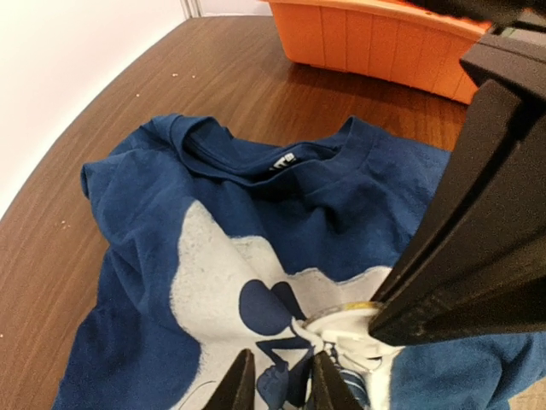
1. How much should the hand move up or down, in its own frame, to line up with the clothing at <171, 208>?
Up by 0.8 inches.
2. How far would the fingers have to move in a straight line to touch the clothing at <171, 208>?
4.5 inches.
